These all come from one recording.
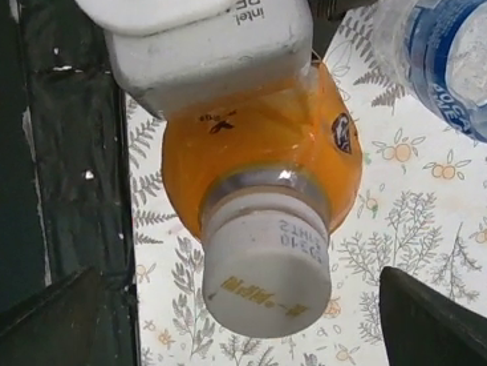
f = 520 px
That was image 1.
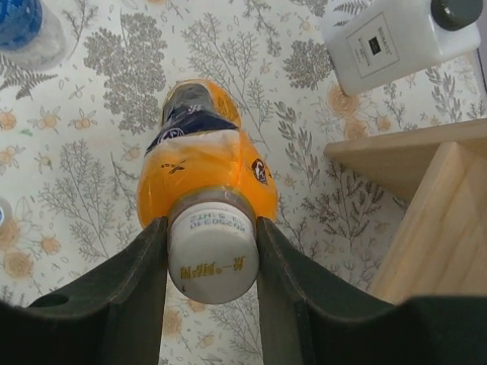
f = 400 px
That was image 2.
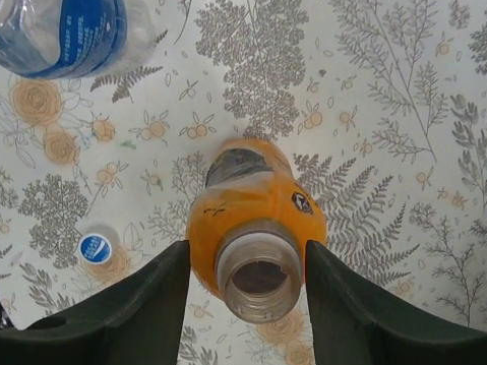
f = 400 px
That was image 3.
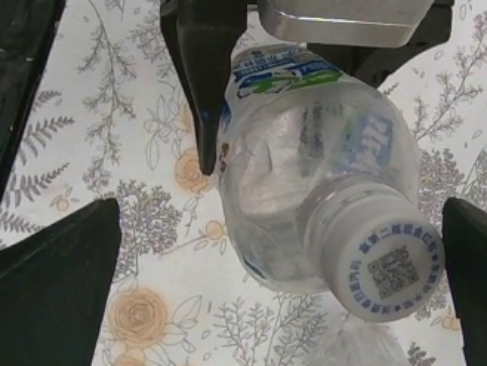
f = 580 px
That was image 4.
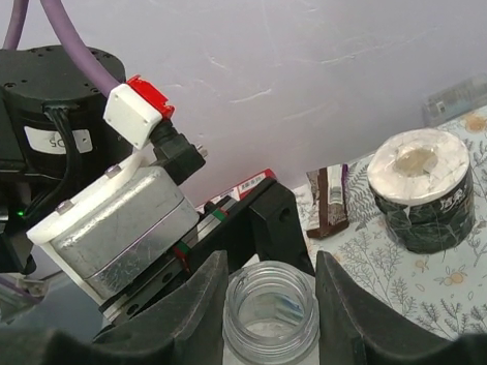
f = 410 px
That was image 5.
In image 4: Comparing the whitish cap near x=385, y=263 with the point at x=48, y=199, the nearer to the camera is the whitish cap near x=385, y=263.
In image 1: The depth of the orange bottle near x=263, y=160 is 5.3 inches.
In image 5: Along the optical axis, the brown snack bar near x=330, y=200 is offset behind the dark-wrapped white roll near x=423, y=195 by 6.5 inches.
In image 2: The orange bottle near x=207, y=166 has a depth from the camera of 6.1 inches.
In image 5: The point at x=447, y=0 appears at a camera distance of 19.8 inches.
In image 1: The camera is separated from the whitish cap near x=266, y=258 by 4.4 inches.
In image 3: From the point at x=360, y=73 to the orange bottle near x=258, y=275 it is 9.5 inches.
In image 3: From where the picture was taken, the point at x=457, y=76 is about 13.0 inches away.
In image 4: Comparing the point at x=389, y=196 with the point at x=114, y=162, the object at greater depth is the point at x=114, y=162.
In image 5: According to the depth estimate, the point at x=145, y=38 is 20.2 inches from the camera.
